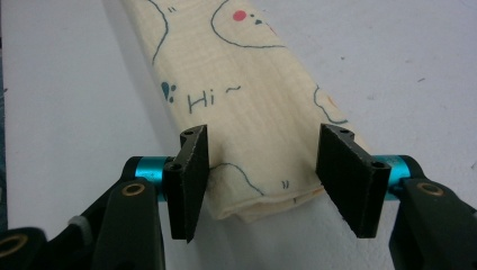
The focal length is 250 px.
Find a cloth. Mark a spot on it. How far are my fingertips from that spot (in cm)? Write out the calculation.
Where the fingertips would meet: at (257, 153), depth ≈ 11.2 cm
Cloth: at (235, 84), depth ≈ 12.8 cm
Ahead = object depth - fingertip depth = 12.8 - 11.2 = 1.6 cm
Right of the fingertips ≈ -1.0 cm
Down from the fingertips ≈ -3.5 cm
Total distance = √(ahead² + right² + down²) = √(1.6² + (-1.0)² + (-3.5)²) = 4.0 cm
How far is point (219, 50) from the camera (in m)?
0.145
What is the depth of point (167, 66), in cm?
14.2
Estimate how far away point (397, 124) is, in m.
0.124
